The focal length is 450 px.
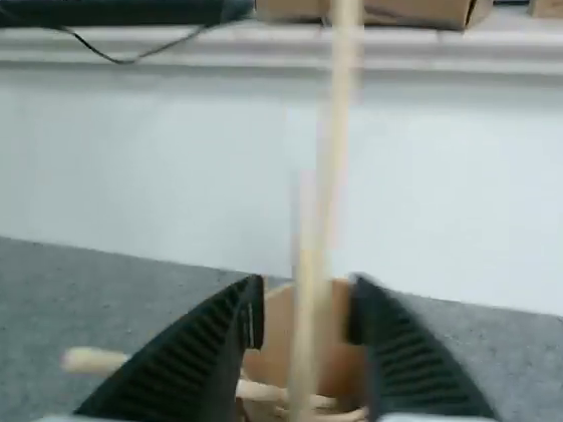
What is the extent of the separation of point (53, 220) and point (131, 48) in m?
0.27

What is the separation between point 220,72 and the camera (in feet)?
1.40

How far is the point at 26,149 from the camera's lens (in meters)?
0.54

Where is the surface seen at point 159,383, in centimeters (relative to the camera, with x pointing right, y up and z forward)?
(-2.3, -3.3, 8.7)

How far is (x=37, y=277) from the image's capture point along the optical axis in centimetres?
52.3

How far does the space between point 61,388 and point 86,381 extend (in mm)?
19

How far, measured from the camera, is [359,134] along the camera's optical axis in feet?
1.36

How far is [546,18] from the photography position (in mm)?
362

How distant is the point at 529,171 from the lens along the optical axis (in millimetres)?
383

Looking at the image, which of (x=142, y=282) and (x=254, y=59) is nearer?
(x=254, y=59)

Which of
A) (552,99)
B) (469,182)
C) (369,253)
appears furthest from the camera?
(369,253)

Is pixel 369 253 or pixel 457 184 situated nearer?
pixel 457 184

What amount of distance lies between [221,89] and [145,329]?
24.2cm

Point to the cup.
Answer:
(275, 346)

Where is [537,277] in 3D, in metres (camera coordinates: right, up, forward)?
(0.242, -0.063, 0.424)

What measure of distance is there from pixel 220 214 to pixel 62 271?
19.6 centimetres

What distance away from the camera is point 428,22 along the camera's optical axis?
12.96 inches

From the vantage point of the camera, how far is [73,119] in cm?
49.7

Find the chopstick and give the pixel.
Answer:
(311, 301)
